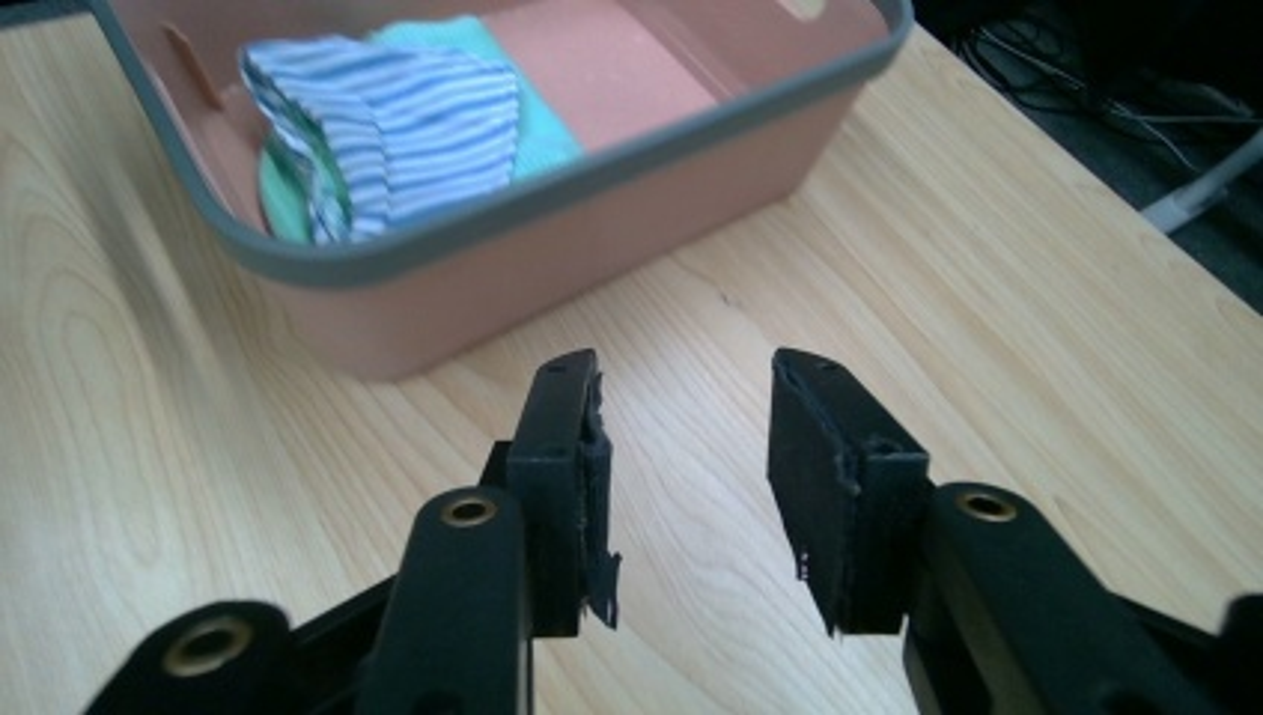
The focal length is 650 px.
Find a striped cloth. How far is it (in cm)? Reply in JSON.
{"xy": [391, 117], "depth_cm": 27.0}
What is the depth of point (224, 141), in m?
0.282
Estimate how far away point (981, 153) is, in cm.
36.1
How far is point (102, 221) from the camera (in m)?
0.261
